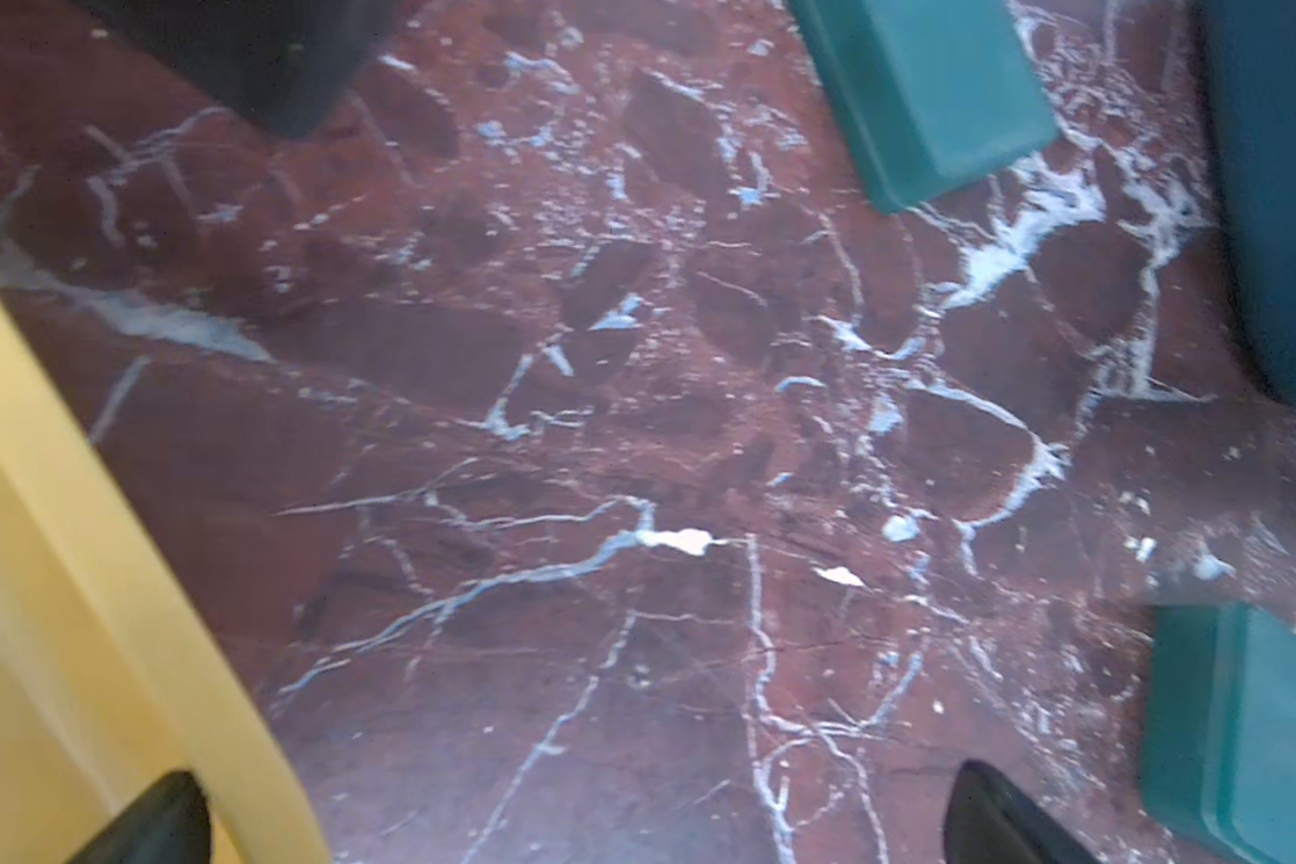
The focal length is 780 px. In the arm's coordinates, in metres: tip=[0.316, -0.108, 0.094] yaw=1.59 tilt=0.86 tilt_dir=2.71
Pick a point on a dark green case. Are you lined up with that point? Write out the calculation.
Dark green case: pixel (937, 94)
Where the gripper would land if it went straight down: (403, 710)
Error right in the picture ≈ 0.148 m
Error up in the picture ≈ 0.161 m
Picture right, in the arm's axes = (cos(yaw), sin(yaw)) = (cos(1.59), sin(1.59)) = (-0.019, 1.000)
Picture up, in the arm's axes = (-sin(yaw), cos(yaw)) = (-1.000, -0.019)
Move = error right × picture right + error up × picture up = 0.148 × (-0.019, 1.000) + 0.161 × (-1.000, -0.019) = (-0.164, 0.145) m
New position = tip + move = (0.316, -0.108) + (-0.164, 0.145) = (0.152, 0.037) m
Distance to move = √((-0.164)² + 0.145²) = 0.219 m
Lined up (within 0.02 m)? 0.219 ≥ 0.02, so no
